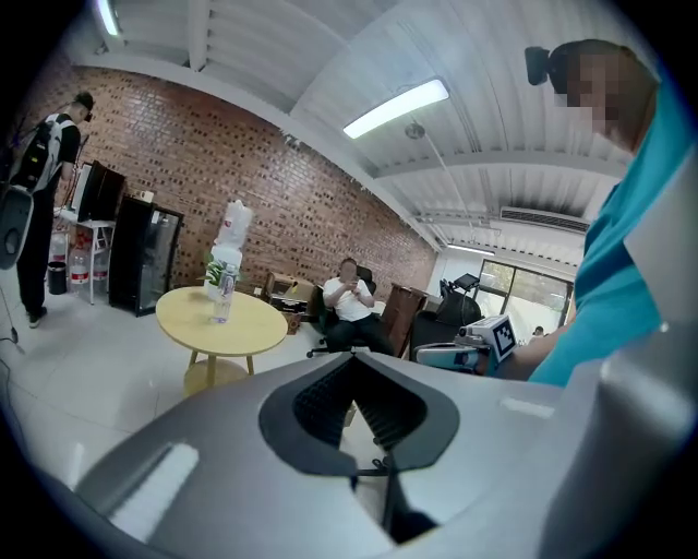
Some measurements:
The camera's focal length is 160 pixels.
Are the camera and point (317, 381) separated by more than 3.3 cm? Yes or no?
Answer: Yes
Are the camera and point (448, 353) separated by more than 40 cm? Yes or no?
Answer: No
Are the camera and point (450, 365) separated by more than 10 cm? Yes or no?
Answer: Yes
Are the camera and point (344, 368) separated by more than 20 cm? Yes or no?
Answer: No
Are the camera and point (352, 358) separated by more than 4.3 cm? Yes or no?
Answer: Yes
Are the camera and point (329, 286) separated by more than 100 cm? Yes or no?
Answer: Yes
